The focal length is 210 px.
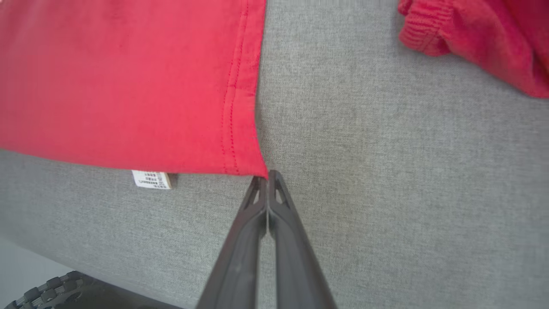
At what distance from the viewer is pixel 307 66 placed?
0.129 meters

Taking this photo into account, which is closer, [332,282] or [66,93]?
[332,282]

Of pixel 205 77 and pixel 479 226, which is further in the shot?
pixel 205 77

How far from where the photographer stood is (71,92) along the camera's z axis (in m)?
0.156

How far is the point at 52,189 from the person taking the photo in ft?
0.519

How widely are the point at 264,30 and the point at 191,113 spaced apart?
0.074 m

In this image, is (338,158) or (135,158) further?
(135,158)

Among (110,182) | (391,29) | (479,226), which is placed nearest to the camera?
(479,226)

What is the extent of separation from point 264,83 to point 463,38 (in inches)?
4.02

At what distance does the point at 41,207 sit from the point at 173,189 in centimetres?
13.2

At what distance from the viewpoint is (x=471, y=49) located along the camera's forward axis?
0.097m

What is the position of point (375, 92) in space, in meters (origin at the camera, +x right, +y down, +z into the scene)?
(0.058, -0.035, 0.119)

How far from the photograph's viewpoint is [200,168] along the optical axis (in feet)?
0.423

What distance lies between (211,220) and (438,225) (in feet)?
0.404

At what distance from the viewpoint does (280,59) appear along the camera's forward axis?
0.436ft

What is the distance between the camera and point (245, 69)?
13.2 cm

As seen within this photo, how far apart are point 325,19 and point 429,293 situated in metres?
0.169

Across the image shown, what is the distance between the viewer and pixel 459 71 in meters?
0.112

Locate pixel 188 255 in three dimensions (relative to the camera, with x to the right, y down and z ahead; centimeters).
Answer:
(-5.5, 6.6, 13.3)

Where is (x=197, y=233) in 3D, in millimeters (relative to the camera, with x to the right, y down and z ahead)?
(-47, 50, 129)

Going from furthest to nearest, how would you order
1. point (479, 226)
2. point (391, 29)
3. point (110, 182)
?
point (110, 182) > point (391, 29) > point (479, 226)

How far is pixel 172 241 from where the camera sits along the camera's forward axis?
13.5 centimetres
